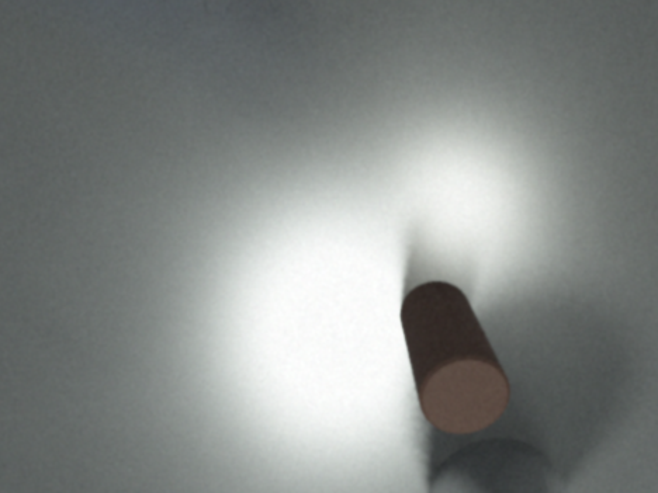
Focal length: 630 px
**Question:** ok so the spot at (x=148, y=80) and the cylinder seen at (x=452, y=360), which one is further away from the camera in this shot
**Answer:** spot at (x=148, y=80)

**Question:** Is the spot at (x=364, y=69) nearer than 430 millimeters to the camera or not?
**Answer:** yes

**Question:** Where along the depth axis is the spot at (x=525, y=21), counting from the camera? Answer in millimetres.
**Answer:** 178

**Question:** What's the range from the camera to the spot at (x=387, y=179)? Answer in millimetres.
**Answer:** 194

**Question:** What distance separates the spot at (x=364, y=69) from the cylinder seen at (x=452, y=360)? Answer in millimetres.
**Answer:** 86

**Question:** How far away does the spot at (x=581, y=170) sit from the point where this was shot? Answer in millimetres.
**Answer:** 193

